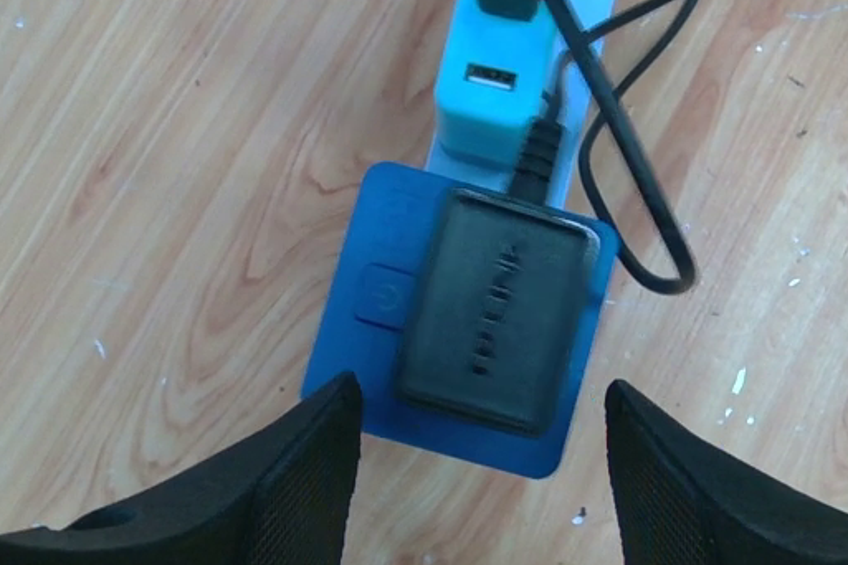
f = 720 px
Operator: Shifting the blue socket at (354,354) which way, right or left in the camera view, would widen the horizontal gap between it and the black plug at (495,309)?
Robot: left
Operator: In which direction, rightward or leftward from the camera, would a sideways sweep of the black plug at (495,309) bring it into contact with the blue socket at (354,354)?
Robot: leftward
